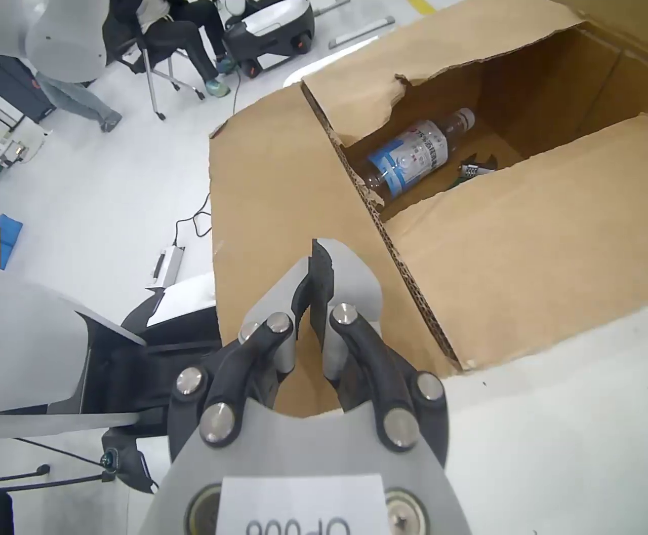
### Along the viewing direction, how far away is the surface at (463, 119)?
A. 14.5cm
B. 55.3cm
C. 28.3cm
C

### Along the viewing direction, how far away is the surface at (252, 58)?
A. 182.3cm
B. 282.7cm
A

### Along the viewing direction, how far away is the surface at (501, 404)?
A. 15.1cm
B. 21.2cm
B

